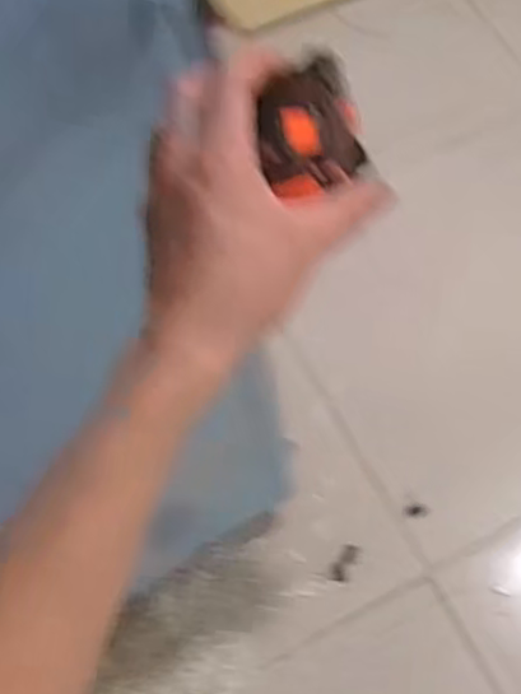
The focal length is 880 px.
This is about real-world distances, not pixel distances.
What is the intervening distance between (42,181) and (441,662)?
3.525 feet

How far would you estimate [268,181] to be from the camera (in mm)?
438

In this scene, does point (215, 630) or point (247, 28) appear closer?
point (247, 28)

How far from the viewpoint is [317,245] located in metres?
0.433

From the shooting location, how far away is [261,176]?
431 millimetres

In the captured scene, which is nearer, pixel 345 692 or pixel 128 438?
pixel 128 438

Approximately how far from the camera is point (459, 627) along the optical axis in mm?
1439

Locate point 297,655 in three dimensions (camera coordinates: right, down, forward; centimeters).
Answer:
(6.1, 52.0, 143.8)

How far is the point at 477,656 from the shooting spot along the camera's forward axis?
1.419m

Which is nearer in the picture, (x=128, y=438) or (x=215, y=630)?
(x=128, y=438)

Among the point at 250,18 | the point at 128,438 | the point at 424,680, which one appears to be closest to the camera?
the point at 128,438

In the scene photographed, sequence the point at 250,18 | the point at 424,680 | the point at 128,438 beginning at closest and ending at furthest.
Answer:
the point at 128,438 → the point at 250,18 → the point at 424,680

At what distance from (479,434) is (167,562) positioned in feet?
1.897

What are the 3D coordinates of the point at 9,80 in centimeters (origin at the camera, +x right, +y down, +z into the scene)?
(-16.3, -17.4, 64.4)

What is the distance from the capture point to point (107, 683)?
4.619 feet

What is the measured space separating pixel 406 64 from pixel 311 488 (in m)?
0.799

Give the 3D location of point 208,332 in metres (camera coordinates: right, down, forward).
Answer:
(-0.022, -0.005, 0.412)

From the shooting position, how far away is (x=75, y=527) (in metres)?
0.402

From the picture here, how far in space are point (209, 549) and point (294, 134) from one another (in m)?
1.113

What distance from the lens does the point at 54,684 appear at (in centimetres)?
40.0

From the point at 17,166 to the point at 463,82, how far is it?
114.3 cm

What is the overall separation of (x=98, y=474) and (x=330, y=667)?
1150 mm

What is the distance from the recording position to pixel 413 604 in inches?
57.56
